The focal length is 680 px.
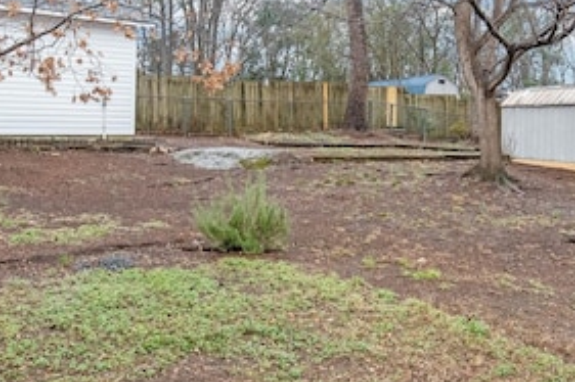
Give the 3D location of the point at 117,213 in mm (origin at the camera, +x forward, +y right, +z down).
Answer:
(7421, -1709, 209)

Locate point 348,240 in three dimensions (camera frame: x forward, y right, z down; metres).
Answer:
(6.41, 0.59, 0.45)

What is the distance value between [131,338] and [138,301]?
1.90 feet

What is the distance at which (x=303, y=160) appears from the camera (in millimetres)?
12472

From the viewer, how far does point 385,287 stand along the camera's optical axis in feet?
15.5

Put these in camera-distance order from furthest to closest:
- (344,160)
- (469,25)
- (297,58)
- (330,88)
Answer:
(297,58), (330,88), (344,160), (469,25)

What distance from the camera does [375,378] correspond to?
3.03m

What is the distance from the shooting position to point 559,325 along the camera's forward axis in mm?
4016

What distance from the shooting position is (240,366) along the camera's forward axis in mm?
3160

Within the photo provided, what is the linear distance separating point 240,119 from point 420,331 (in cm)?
1702

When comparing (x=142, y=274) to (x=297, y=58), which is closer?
(x=142, y=274)

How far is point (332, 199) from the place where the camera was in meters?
8.86

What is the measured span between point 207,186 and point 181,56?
167 inches

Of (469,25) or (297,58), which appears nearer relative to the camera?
(469,25)

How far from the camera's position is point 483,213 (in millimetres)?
8211

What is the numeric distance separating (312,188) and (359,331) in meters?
6.11

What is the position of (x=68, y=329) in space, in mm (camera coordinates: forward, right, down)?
(3633, -1050, 669)

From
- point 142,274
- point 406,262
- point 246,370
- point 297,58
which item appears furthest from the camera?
point 297,58

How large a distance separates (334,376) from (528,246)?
404 centimetres

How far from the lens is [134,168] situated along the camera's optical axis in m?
11.4

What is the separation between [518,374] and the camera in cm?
310

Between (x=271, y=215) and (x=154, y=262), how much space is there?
38.1 inches

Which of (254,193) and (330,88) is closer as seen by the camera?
(254,193)
